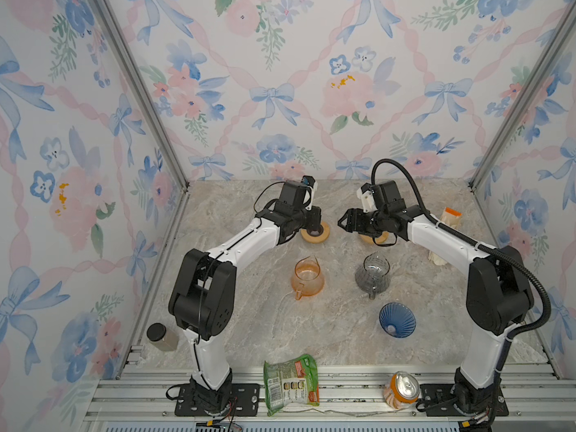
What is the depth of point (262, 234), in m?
0.627
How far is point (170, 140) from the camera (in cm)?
110.5
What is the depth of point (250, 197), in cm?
119.1
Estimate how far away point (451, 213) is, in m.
0.989
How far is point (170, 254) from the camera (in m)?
1.038
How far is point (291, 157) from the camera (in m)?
1.174
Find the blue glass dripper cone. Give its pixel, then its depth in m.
(396, 320), 0.844 m
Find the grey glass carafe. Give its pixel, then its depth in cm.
(371, 278), 88.3 cm
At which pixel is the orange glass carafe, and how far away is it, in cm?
(308, 281), 95.1 cm
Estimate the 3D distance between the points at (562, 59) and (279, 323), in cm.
108.4
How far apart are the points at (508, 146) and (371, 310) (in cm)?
75.7
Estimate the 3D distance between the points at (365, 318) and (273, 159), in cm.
66.6
